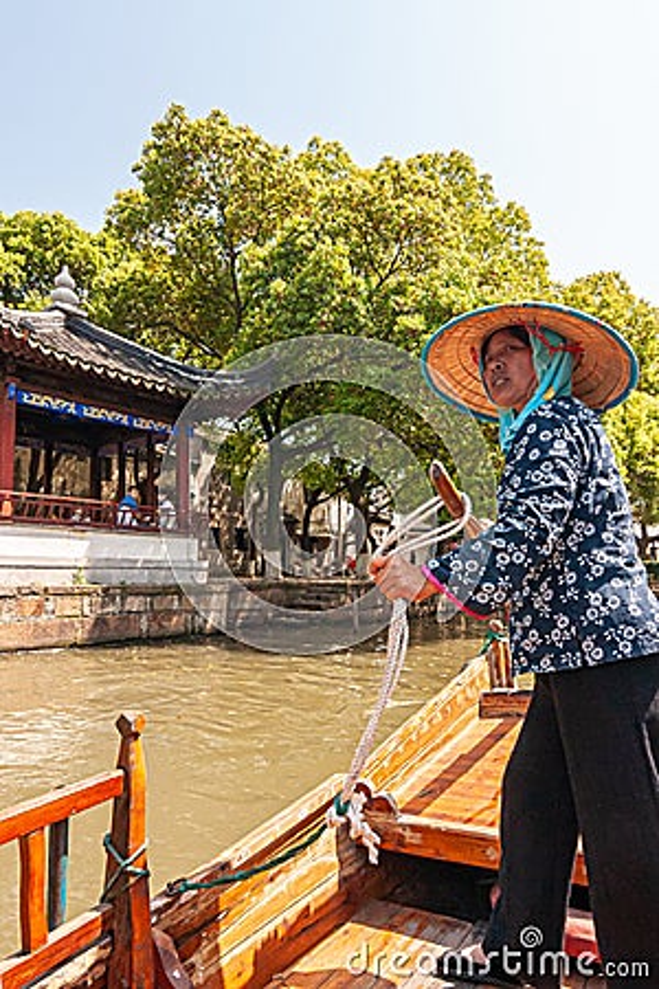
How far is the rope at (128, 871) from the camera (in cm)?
154.8
